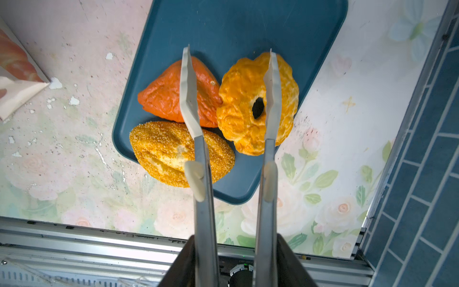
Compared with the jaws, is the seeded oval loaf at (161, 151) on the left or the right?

left

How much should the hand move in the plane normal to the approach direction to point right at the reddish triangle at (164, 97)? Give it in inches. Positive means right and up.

[-3.8, 1.9]

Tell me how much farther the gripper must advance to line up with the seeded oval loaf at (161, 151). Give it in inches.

5.8

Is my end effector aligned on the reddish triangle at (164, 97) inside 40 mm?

No

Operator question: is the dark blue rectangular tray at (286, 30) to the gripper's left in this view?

No

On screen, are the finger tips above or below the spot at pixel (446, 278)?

Above

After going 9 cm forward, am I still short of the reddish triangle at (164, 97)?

Yes

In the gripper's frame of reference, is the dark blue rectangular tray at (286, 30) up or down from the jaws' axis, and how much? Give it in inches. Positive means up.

5.2

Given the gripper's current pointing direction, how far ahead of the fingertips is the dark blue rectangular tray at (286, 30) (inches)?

9.8

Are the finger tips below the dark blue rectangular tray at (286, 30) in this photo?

Yes

